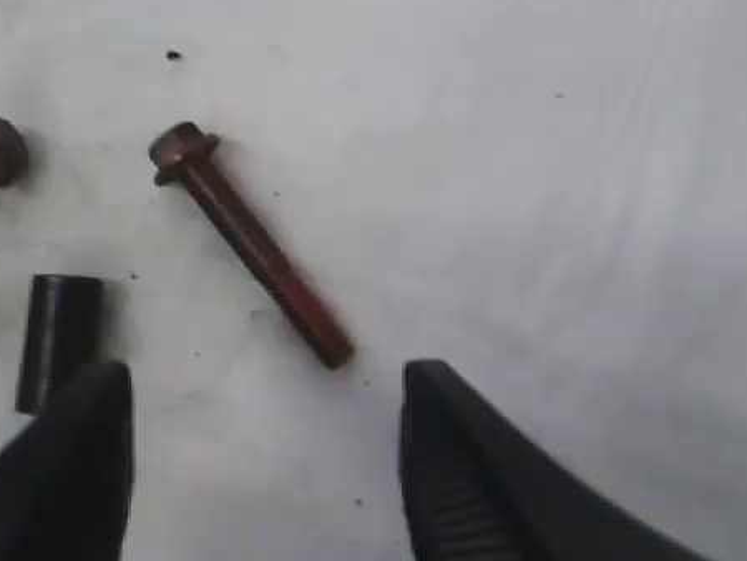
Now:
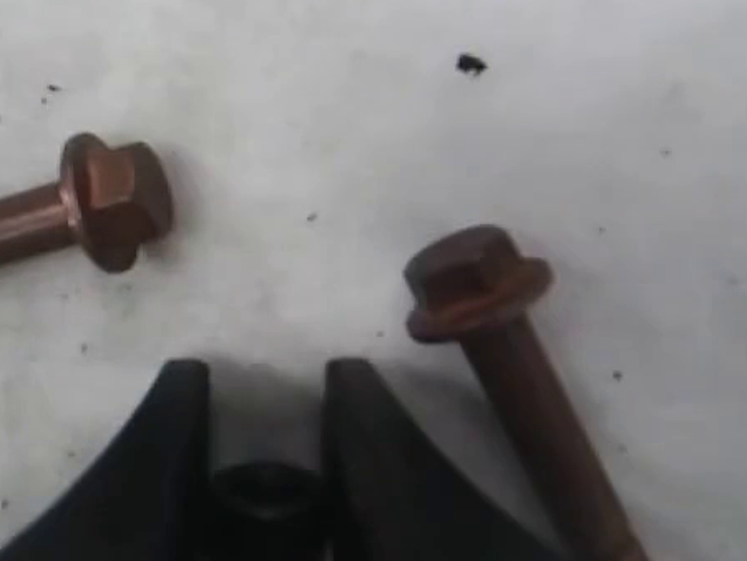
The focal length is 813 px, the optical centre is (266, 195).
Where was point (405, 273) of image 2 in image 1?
[152, 159]
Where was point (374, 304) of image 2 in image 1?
[145, 187]
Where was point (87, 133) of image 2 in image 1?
out of view
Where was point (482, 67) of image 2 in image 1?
[179, 55]
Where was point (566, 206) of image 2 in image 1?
[234, 115]
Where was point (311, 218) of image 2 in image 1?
[104, 150]
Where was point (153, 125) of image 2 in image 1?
[14, 118]
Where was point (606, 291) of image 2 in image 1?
[262, 154]
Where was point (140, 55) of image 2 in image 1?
[3, 85]
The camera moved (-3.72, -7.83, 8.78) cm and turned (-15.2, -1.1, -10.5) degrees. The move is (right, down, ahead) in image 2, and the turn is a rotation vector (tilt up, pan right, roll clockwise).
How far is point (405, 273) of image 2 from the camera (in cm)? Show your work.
Match in image 1: (152, 159)
Lens distortion: small
Corrected for the turn = (152, 159) rotated by (15.2, 1.1, 10.5) degrees = (192, -84)
Shift in y = -84 − 273 = -357 px
Pixels from centre = -84 − 195 = -279 px
Depth = (focal length × move down − pixels from centre × move ahead) ÷ shift = (813 × (-7.83) − (-279) × 8.78) ÷ (-357) = (-6365.79 − (-2449.62)) ÷ (-357) = -3916.17 ÷ (-357) = 11.0 cm
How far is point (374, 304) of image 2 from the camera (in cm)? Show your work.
Match in image 1: (145, 187)
Lens distortion: small
Corrected for the turn = (145, 187) rotated by (15.2, 1.1, 10.5) degrees = (180, -55)
Shift in y = -55 − 304 = -359 px
Pixels from centre = -55 − 195 = -250 px
Depth = (focal length × move down − pixels from centre × move ahead) ÷ shift = (813 × (-7.83) − (-250) × 8.78) ÷ (-359) = (-6365.79 − (-2195)) ÷ (-359) = -4170.79 ÷ (-359) = 11.6 cm
